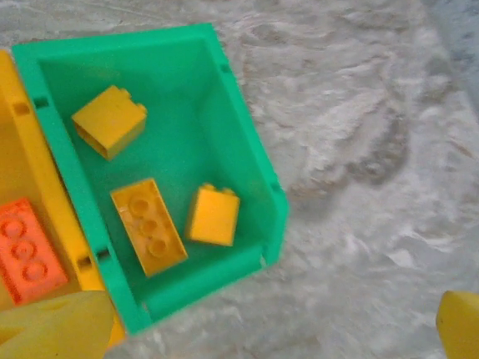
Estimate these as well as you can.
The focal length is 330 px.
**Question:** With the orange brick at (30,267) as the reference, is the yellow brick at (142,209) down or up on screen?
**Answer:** Up.

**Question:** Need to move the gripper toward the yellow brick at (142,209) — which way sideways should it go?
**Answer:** Left.

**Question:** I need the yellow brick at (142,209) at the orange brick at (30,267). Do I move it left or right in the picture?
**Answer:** Left.

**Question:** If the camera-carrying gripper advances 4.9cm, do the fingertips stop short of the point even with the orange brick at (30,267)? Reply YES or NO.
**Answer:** YES.

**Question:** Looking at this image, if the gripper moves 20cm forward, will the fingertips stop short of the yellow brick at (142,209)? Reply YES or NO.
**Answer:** NO.

